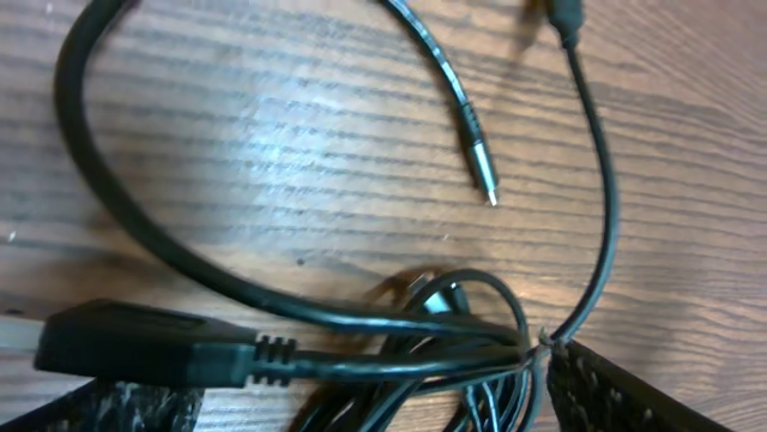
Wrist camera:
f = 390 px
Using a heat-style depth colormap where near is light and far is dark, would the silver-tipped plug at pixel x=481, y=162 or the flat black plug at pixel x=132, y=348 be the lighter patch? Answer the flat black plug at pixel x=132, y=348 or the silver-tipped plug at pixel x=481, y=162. the flat black plug
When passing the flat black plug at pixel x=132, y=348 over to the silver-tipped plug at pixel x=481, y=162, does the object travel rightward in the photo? yes
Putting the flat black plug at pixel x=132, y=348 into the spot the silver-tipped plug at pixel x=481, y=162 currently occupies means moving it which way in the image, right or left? right
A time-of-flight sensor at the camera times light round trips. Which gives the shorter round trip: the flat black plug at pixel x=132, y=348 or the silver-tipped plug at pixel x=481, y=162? the flat black plug
